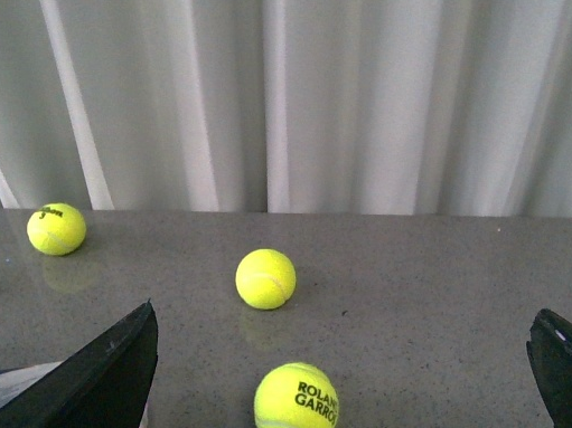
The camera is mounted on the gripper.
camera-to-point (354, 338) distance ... 0.468 meters
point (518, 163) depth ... 0.646 meters
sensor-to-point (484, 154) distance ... 0.661 meters
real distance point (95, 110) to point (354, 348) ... 0.473 meters
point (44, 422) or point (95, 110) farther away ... point (95, 110)
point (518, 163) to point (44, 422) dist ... 0.702 meters
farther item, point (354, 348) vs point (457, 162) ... point (457, 162)
